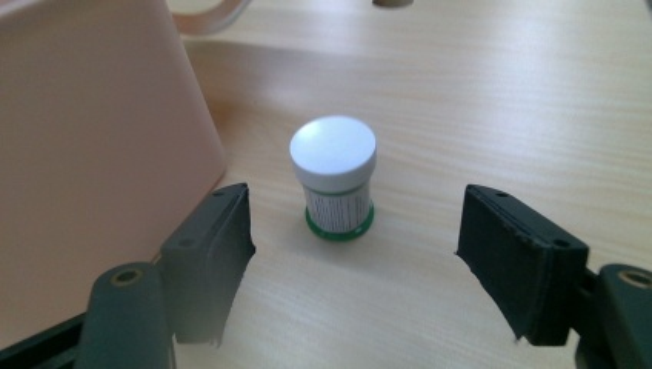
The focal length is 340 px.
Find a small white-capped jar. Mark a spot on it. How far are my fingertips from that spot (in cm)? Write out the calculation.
Where the fingertips would meet: at (351, 203), depth ≈ 11.2 cm
Small white-capped jar: at (334, 142), depth ≈ 15.6 cm
Ahead = object depth - fingertip depth = 15.6 - 11.2 = 4.4 cm
Right of the fingertips ≈ -0.5 cm
Down from the fingertips ≈ -2.6 cm
Straight-line distance = sqrt(ahead^2 + right^2 + down^2) = sqrt(4.4^2 + (-0.5)^2 + (-2.6)^2) = 5.1 cm
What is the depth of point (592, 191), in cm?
19.1
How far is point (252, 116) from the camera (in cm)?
27.3
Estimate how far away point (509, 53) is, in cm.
29.8
